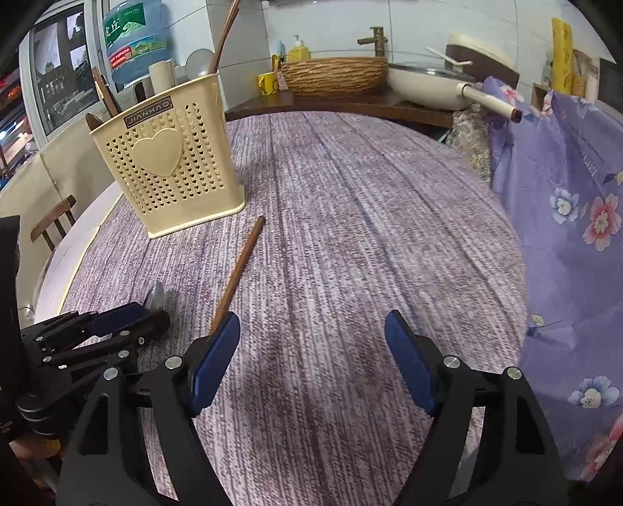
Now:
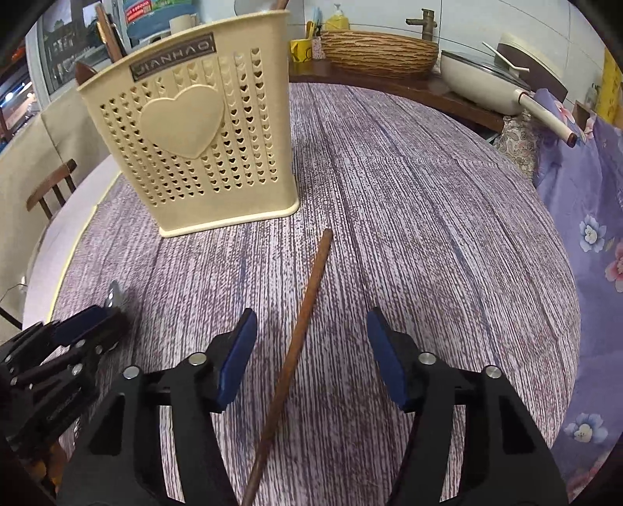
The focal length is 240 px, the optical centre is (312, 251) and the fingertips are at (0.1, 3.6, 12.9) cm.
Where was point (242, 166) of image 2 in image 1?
[199, 179]
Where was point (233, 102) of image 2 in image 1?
[187, 137]
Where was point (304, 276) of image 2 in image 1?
[242, 247]
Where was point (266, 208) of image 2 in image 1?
[220, 209]
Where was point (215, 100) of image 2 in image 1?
[177, 137]
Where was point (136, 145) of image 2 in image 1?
[130, 170]
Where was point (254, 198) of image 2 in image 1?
[210, 202]
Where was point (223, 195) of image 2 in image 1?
[189, 201]
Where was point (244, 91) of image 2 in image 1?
[193, 129]
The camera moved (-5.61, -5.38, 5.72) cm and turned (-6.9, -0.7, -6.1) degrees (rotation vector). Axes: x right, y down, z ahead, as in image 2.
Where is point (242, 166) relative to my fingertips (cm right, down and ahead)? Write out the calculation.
Same point in image 1: (199, 179)
Lens distortion: too large to triangulate
Estimated depth ~ 15.5 cm
Right of the camera ~ -4.9 cm
Down from the camera ~ -5.9 cm
Offset = (right, down, depth) - fingertips = (-4.9, -5.9, 15.5) - (0.1, 3.6, 12.9) = (-5.0, -9.5, 2.6) cm
Between the fingers? no
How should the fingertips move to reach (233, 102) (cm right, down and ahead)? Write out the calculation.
Same point in image 1: (187, 137)
Lens distortion: too large to triangulate
Estimated depth ~ 11.5 cm
Right of the camera ~ -4.6 cm
Down from the camera ~ -8.6 cm
Offset = (right, down, depth) - fingertips = (-4.6, -8.6, 11.5) - (0.1, 3.6, 12.9) = (-4.7, -12.2, -1.4) cm
Between the fingers? no
